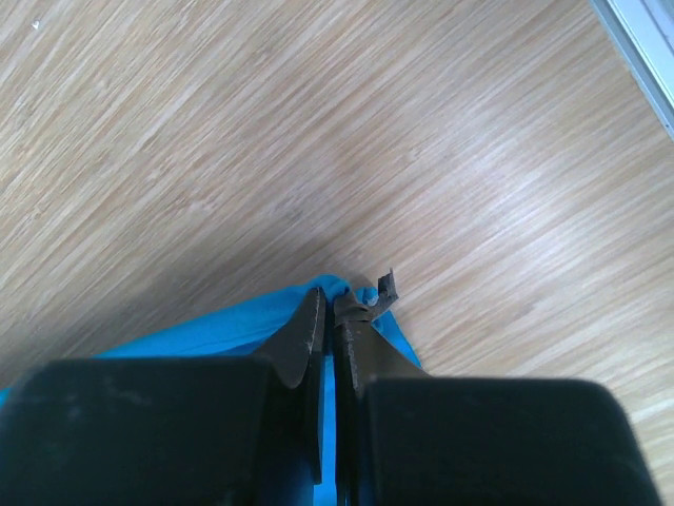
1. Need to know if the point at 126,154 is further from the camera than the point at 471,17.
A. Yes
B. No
A.
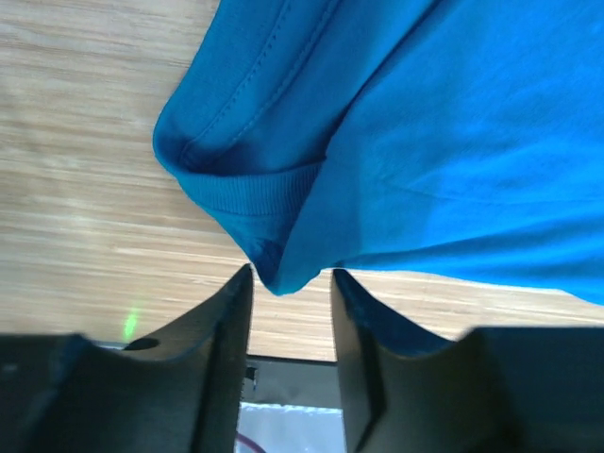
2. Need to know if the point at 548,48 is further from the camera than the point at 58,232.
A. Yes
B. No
B.
